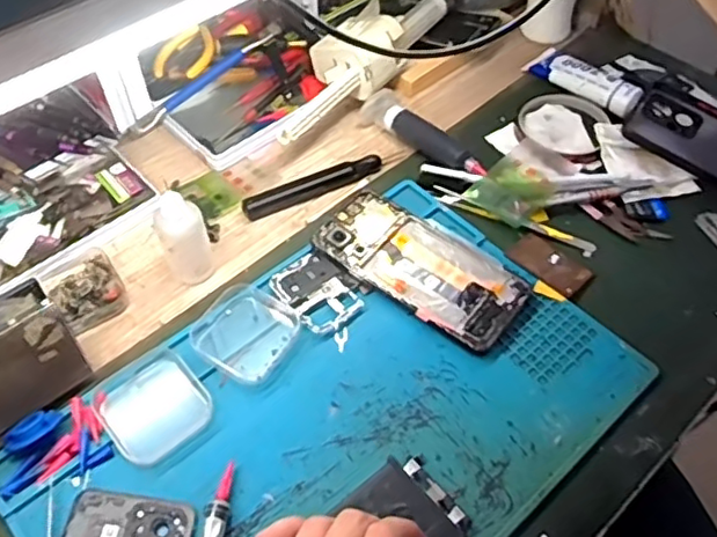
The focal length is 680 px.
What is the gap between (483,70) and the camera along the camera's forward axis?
678mm

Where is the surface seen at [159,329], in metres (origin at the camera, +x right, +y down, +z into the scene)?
(-0.146, 0.044, 0.498)

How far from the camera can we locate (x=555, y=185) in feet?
1.844

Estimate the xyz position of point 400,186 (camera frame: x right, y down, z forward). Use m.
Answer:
(0.035, -0.068, 0.570)

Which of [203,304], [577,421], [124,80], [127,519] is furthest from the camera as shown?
[124,80]

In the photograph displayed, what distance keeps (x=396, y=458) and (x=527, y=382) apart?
0.348 feet

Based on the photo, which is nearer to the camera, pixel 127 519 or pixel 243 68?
pixel 127 519

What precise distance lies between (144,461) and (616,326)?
336mm

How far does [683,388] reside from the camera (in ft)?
1.508

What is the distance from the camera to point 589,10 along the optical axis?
698 millimetres

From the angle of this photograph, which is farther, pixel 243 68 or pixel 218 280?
pixel 243 68

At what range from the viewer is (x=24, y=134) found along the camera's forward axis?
0.593m

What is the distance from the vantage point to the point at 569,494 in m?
0.418

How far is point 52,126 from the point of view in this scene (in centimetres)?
59.9

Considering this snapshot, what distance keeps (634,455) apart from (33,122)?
554mm

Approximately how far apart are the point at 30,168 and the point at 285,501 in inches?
14.02

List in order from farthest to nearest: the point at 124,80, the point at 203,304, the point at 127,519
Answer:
the point at 124,80
the point at 203,304
the point at 127,519

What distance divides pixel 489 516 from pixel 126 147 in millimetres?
430

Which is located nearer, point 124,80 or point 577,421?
point 577,421

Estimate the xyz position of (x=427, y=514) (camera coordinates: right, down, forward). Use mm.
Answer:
(41, 145, 402)

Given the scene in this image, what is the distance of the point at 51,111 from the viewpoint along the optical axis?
0.613 metres

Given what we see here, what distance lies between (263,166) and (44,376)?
25.6cm

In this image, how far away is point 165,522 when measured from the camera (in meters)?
0.403
